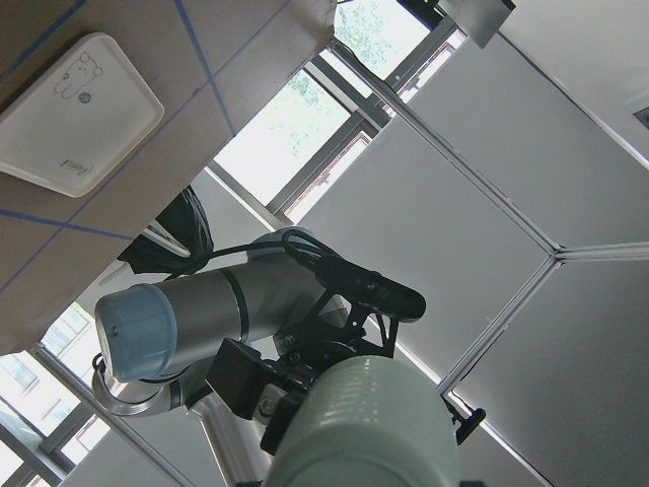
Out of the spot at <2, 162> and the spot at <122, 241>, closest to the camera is the spot at <2, 162>.
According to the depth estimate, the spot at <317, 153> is 269.1 centimetres from the camera.
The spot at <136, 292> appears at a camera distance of 39.6 centimetres.
